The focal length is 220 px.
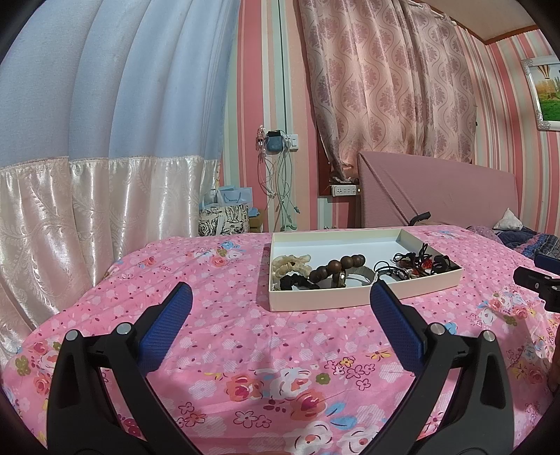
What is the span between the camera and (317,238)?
19.29 inches

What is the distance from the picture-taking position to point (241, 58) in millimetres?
998

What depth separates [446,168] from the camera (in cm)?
113.4

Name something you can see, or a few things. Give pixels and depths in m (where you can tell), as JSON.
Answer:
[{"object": "black scrunchie", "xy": [298, 280], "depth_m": 0.323}, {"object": "brown wooden bead bracelet", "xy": [337, 267]}, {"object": "pink floral bedspread", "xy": [224, 336], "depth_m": 0.222}, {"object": "cream scrunchie", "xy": [290, 264], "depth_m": 0.346}]

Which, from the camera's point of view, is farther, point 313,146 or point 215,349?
point 313,146

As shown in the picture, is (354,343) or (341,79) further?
(341,79)

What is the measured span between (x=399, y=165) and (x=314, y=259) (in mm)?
1027

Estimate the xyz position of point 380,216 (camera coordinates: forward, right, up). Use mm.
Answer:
(1108, 563, 41)

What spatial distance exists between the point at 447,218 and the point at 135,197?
1.638m

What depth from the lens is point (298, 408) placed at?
129mm

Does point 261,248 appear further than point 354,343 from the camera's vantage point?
Yes

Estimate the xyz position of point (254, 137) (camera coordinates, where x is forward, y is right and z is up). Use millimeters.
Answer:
(1133, -139, 476)

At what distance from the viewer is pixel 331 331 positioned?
22.5 cm

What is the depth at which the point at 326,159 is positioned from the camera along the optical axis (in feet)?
3.832

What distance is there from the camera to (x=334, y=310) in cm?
26.5

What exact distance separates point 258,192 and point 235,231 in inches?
17.65

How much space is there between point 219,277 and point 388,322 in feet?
1.033

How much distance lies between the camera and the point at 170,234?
0.617m
